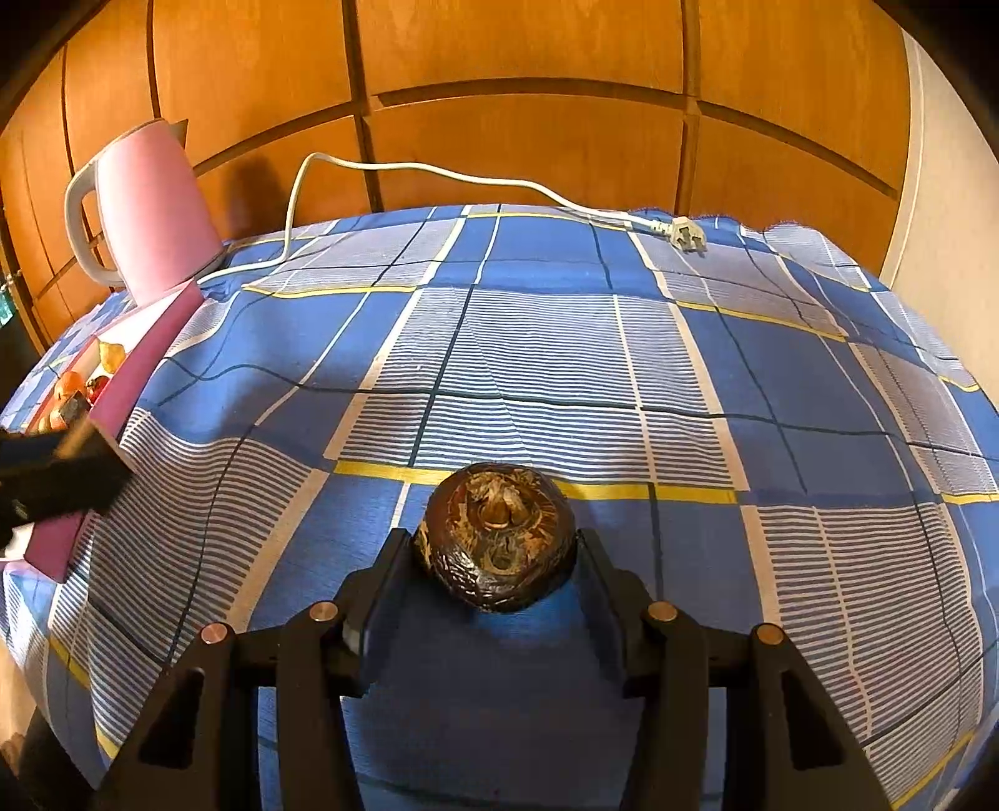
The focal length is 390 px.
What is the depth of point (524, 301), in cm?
23.4
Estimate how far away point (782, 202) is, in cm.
31.6
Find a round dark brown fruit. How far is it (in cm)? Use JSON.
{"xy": [497, 530], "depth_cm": 10.1}
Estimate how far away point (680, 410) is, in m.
0.163
